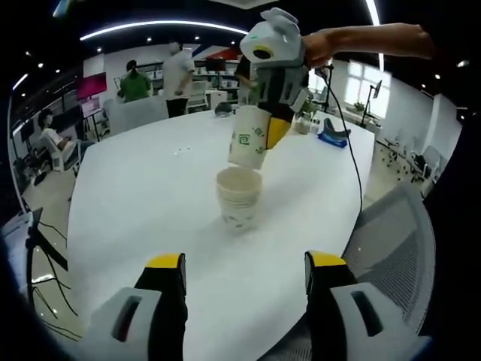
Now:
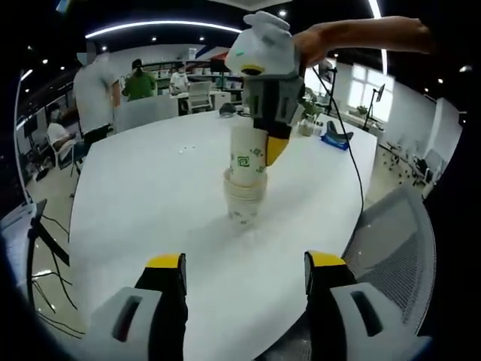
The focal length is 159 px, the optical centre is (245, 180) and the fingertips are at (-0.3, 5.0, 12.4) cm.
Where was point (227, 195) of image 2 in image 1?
[221, 200]
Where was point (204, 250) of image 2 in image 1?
[203, 250]
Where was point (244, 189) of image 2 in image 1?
[237, 192]
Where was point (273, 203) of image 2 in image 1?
[269, 202]
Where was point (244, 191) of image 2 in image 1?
[238, 195]
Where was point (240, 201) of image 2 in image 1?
[234, 205]
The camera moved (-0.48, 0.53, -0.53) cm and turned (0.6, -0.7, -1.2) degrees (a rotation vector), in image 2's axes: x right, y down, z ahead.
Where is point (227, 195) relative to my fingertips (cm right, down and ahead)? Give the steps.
Match in image 1: (221, 200)
Lens distortion: small
Without the rotation = (221, 200) rotated by (-0.6, 0.7, 1.2) degrees = (223, 201)
Parallax in y = 201 - 195 = 6 px, too small to triangulate
Estimated depth: about 27.5 cm
Right of the camera = (x - centre x) * depth / focal length = (227 - 245) * 27.5 / 159 = -3.1 cm
Down from the camera = (y - centre y) * depth / focal length = (195 - 180) * 27.5 / 159 = 2.6 cm
From the fingertips = (right, down, depth) - fingertips = (-3.1, 2.6, 27.5) - (-0.3, 5.0, 12.4) = (-2.8, -2.4, 15.1) cm
Between the fingers? no
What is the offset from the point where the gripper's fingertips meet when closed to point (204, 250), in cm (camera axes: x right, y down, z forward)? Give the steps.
Match in image 1: (203, 250)
Lens distortion: small
Without the rotation = (203, 250) rotated by (-0.6, 0.7, 1.2) degrees = (203, 251)
Parallax in x = 203 - 204 = -1 px, too small to triangulate
Estimated depth: about 26.4 cm
Right of the camera: about -7.4 cm
Down from the camera: about 12.8 cm
From the fingertips = (right, down, depth) - fingertips = (-7.4, 12.8, 26.4) - (-0.3, 5.0, 12.4) = (-7.1, 7.8, 14.0) cm
Between the fingers? no
